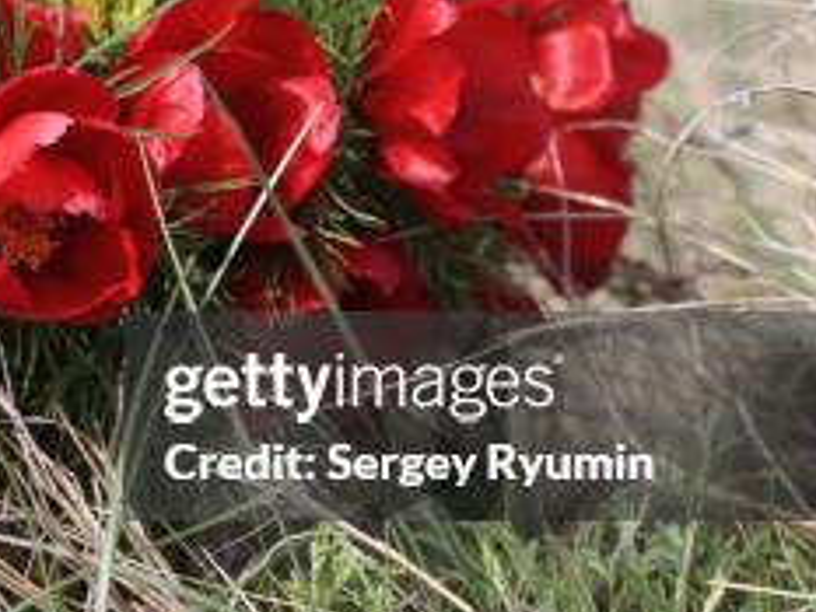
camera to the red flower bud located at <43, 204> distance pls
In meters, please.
0.827 meters.
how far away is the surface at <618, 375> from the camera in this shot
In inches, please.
About 37.2 inches from the camera.
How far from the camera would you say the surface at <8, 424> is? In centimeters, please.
I'd estimate 88.8 centimeters.
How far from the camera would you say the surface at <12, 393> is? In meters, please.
Close to 0.884 meters.
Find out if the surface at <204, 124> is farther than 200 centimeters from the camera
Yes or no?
no
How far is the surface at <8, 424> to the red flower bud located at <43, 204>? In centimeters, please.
About 8.4 centimeters apart.
